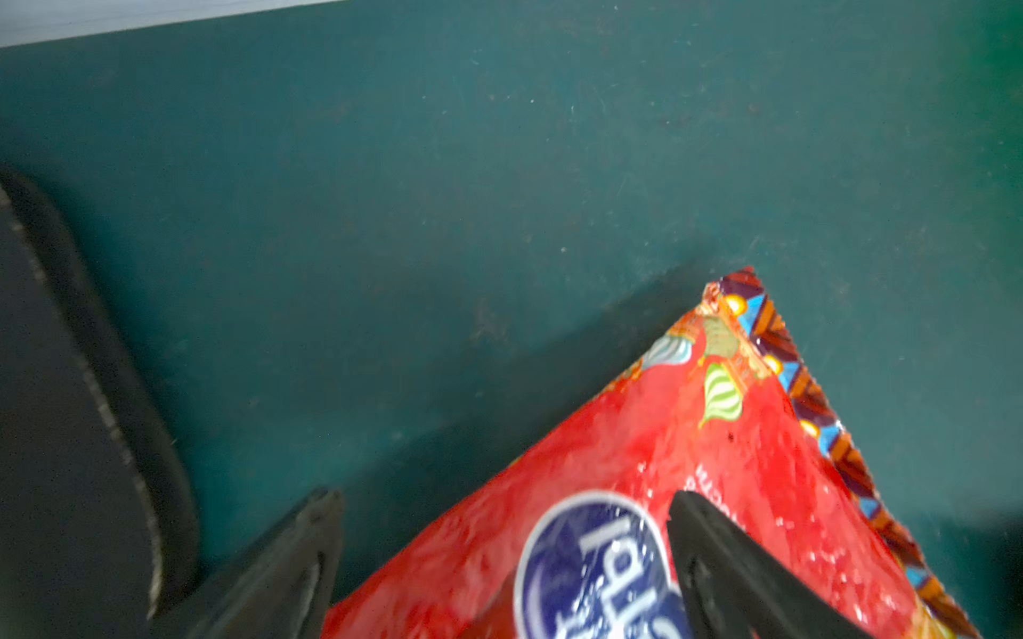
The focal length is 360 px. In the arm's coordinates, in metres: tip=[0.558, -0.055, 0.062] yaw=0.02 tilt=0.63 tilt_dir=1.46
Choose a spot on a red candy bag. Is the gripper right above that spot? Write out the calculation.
Red candy bag: pixel (545, 560)
Going straight down, the gripper lands at: (499, 480)
Error right in the image ~ 0.012 m
Error up in the image ~ -0.016 m
Image right, in the arm's axes = (cos(yaw), sin(yaw)) = (cos(0.02), sin(0.02)) = (1.000, 0.020)
Image up, in the arm's axes = (-sin(yaw), cos(yaw)) = (-0.020, 1.000)
Move = error right * image right + error up * image up = 0.012 * (1.000, 0.020) + (-0.016) * (-0.020, 1.000) = (0.012, -0.016) m
New position = tip + move = (0.558, -0.055) + (0.012, -0.016) = (0.570, -0.071) m
Length of the move = sqrt(0.012**2 + (-0.016)**2) = 0.02000 m
Lined up (within 0.02 m)? 0.02000 >= 0.02, so no
